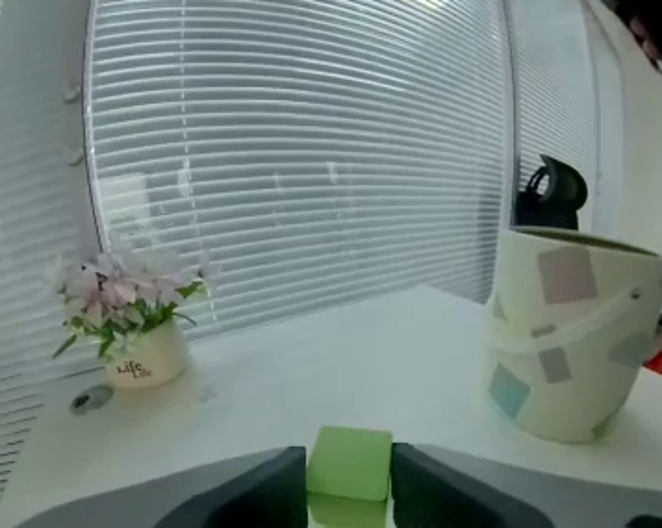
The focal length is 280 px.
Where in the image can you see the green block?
(353,469)

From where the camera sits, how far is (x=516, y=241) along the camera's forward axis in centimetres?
22.9

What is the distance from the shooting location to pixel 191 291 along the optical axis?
0.366 m

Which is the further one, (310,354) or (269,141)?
(269,141)

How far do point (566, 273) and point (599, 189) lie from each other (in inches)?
78.79

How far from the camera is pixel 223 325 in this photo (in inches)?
19.24

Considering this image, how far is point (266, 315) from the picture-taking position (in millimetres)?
526

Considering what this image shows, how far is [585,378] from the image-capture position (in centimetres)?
17.3

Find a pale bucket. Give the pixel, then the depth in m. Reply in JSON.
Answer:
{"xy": [575, 334], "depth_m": 0.176}

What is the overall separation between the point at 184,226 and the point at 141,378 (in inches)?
9.72

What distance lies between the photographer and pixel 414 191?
2.177 ft

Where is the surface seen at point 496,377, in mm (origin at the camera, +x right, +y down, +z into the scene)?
(176, 116, 250)

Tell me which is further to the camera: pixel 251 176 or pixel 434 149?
pixel 434 149

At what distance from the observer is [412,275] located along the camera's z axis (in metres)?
0.699

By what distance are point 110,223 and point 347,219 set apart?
0.430 metres

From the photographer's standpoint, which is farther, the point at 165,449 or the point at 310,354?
the point at 310,354

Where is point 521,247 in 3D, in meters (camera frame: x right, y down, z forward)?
(0.169, -0.021, 0.221)

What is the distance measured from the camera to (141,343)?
0.320m

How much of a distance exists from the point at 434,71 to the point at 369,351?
698mm
